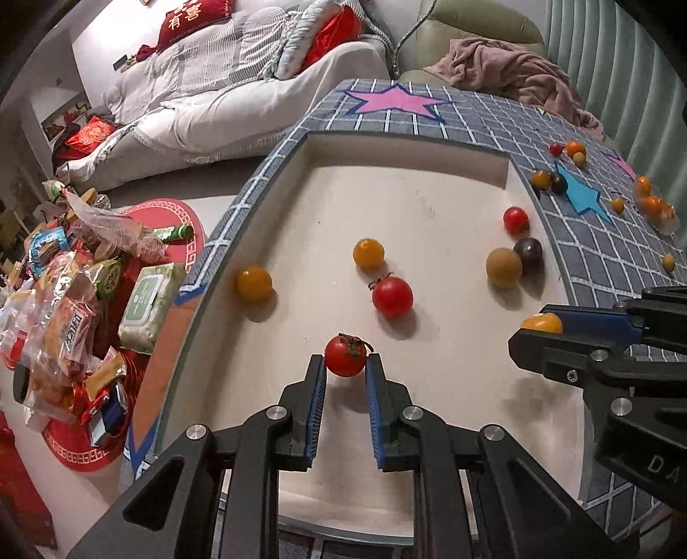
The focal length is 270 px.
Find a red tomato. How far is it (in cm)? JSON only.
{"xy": [392, 293], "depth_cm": 13.6}
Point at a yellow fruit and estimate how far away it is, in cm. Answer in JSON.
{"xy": [253, 282], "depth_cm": 14.9}
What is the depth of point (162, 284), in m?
0.354
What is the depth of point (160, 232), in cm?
50.3
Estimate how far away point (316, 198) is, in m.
0.214
